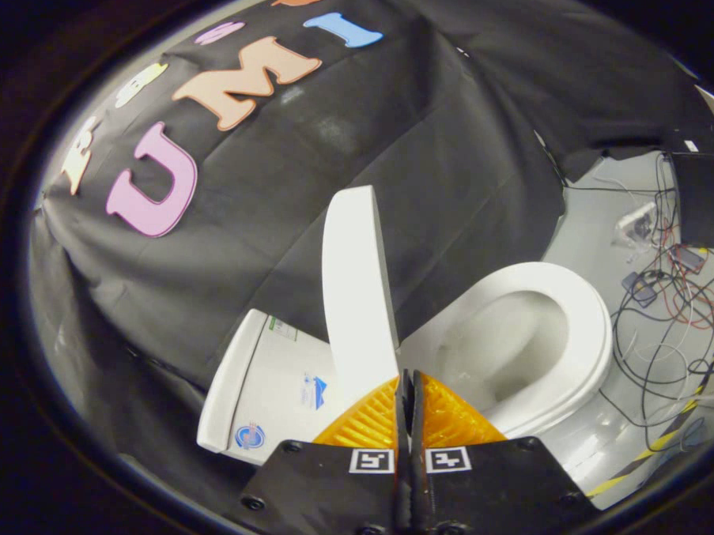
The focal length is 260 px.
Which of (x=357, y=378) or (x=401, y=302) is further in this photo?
(x=401, y=302)

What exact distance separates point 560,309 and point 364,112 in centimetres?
69.5

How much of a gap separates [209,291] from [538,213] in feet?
3.60

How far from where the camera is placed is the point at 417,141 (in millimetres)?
641

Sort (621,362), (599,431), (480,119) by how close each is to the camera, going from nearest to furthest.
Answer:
(599,431)
(621,362)
(480,119)

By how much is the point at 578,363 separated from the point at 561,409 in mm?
73

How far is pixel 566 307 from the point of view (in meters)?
0.26

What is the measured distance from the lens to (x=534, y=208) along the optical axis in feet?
2.44

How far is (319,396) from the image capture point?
1.289 feet

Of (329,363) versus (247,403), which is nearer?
(247,403)

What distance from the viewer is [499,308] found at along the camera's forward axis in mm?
403

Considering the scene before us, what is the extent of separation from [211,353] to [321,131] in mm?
739

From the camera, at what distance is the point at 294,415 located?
0.33 metres

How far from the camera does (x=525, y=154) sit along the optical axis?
0.70m

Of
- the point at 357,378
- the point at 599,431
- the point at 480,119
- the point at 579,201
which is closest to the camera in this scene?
the point at 357,378

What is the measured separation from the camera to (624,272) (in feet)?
1.47

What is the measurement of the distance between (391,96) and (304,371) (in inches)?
31.73

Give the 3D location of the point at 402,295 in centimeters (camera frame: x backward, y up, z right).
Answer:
(-71.8, -9.2, 12.6)

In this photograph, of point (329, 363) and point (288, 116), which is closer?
point (329, 363)

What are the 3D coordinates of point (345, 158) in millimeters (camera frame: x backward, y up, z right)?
(-614, 319, -43)

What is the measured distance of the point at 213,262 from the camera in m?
0.61

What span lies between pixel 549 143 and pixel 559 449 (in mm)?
1306

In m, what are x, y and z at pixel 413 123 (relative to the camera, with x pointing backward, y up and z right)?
(-0.625, 0.477, 0.134)
